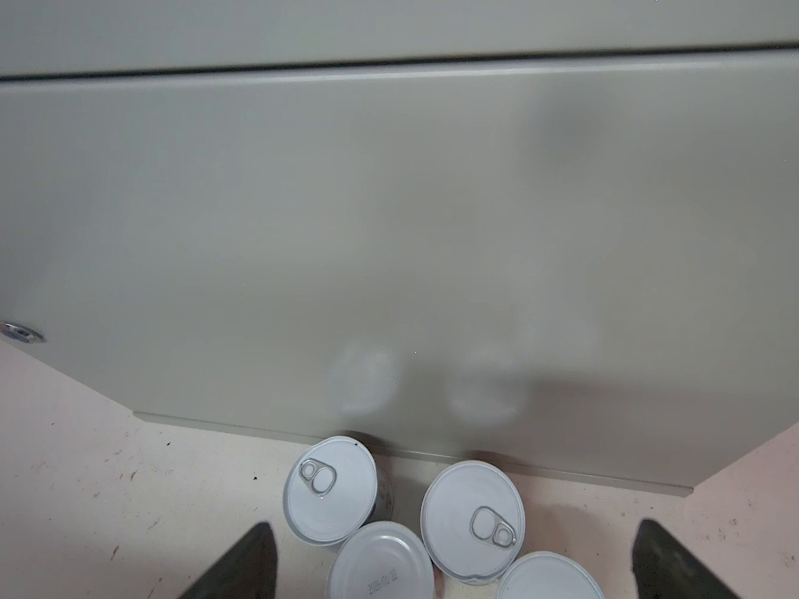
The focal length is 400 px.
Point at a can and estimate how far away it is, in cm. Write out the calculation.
Pixel: (473, 518)
Opposite edges: (420, 522), (525, 522)
Apparent size = 525 - 420 = 105 px
Physical size ~ 7.5 cm
Distance from the camera = focal length * physical size / apparent size = 400 * 7.5 / 105 = 28.6 cm
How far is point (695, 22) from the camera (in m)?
0.080
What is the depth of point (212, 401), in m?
0.341
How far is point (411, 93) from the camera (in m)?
0.101
